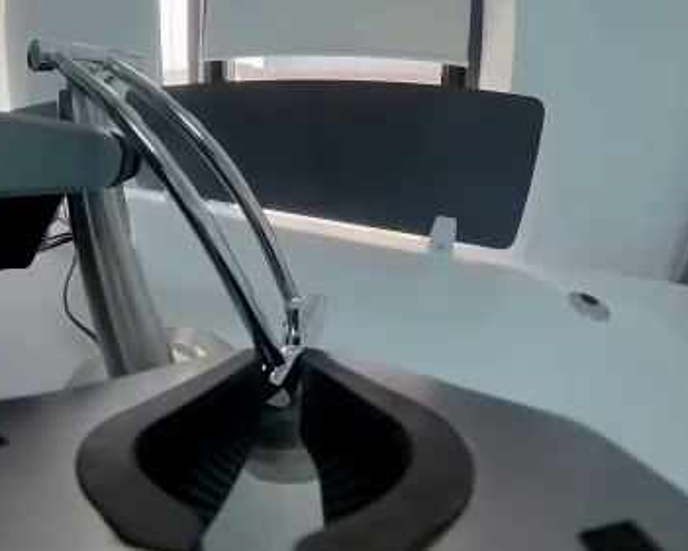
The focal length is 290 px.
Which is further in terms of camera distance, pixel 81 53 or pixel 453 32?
pixel 453 32

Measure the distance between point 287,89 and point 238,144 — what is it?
141 mm

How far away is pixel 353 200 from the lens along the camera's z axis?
487 millimetres

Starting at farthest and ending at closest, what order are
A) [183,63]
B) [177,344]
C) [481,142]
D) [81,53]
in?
1. [183,63]
2. [481,142]
3. [177,344]
4. [81,53]

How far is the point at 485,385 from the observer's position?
0.27 meters

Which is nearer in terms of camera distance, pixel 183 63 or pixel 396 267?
pixel 396 267

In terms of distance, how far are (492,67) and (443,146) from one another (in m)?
0.27

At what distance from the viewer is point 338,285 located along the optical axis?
1.284 ft

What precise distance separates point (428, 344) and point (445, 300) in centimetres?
8.9

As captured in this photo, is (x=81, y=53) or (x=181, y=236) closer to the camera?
(x=81, y=53)

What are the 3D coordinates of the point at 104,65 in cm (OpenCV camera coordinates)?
(-10.8, -9.3, 8.6)

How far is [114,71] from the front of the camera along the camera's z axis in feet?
0.29

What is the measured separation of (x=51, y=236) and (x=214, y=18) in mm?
699

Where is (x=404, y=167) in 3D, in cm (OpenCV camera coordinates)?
(9.8, -16.3, 43.9)

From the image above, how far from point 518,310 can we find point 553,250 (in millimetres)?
250

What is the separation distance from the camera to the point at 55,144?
6.7cm

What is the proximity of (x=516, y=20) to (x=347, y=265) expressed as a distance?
0.48 metres

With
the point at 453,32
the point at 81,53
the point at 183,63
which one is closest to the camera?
the point at 81,53

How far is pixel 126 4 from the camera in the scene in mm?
511

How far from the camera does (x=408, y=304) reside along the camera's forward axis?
14.60 inches

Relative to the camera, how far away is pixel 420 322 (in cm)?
34.4

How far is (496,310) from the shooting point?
374mm

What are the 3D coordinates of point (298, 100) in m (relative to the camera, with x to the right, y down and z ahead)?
(-0.066, -0.279, 0.418)
